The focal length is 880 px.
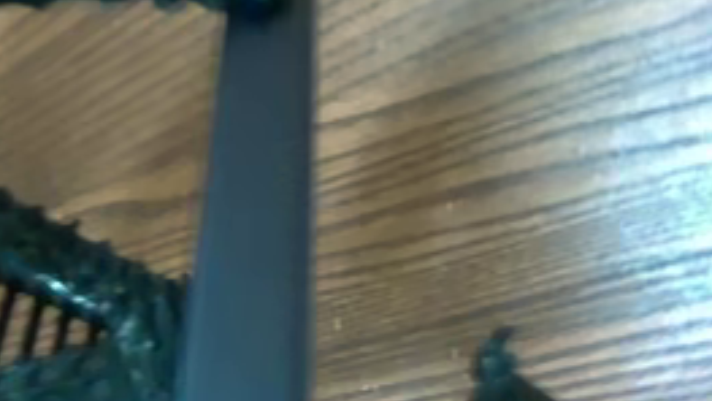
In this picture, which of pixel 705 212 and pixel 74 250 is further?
pixel 705 212

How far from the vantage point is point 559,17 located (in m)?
0.269

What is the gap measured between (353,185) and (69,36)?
13.7 centimetres

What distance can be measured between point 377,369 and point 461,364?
0.024 m

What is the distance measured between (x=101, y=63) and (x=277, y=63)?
27.7 cm

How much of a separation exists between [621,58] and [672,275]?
0.197 feet

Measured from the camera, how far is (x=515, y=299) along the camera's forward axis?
0.261 metres

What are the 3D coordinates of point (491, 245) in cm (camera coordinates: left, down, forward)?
(-3.7, 1.2, 26.6)

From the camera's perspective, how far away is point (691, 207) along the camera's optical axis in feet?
0.820

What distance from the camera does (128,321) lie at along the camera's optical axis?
0.423 feet

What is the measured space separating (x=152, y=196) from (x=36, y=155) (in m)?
0.059

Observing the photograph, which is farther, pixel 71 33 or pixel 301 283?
pixel 71 33

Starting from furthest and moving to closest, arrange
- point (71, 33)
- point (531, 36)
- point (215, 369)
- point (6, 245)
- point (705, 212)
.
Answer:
point (71, 33)
point (531, 36)
point (705, 212)
point (6, 245)
point (215, 369)

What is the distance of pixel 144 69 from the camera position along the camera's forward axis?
31.8 centimetres

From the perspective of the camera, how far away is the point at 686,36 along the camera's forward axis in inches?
10.10

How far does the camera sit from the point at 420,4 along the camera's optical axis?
284mm

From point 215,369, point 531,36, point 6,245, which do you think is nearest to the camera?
point 215,369

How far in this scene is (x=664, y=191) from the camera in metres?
0.253

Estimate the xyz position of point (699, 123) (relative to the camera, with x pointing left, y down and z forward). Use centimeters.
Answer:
(-8.8, -2.2, 25.2)

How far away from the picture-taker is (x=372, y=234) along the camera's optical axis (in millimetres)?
278

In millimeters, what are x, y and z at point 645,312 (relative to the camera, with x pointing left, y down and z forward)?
(-72, 28, 250)

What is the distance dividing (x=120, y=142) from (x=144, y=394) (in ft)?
0.675

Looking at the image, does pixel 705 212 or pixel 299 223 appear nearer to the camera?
pixel 299 223
